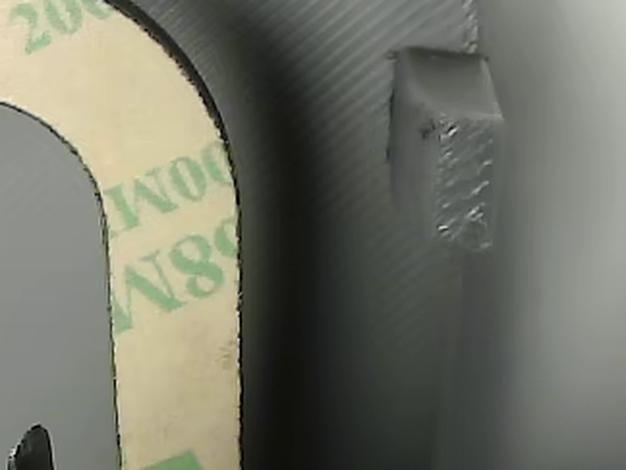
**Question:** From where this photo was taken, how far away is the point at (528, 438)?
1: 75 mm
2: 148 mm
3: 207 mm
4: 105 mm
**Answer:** 3

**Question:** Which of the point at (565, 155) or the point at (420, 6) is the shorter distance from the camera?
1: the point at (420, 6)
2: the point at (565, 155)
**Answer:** 1

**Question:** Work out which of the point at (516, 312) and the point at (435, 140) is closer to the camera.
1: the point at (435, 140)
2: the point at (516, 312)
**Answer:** 1

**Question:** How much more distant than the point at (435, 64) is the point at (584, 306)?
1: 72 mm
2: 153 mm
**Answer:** 1

